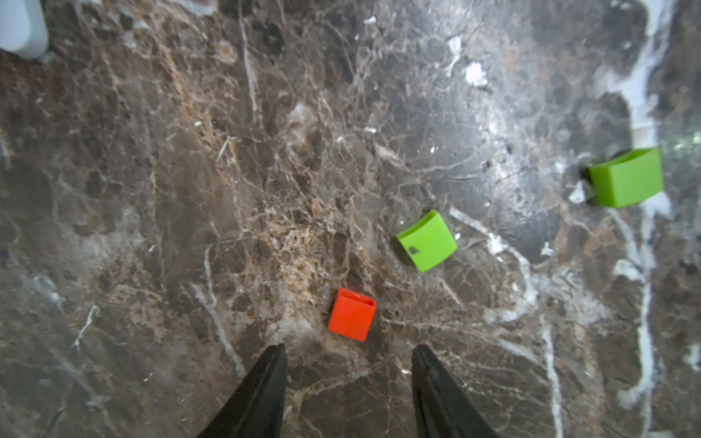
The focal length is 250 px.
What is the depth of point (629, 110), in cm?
9.6
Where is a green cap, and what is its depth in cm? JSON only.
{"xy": [428, 241], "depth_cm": 9.7}
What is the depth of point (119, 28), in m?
0.095
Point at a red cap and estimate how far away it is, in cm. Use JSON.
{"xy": [351, 314], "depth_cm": 10.6}
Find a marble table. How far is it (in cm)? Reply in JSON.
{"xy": [152, 189], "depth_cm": 10.4}
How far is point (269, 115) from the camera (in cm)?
9.9
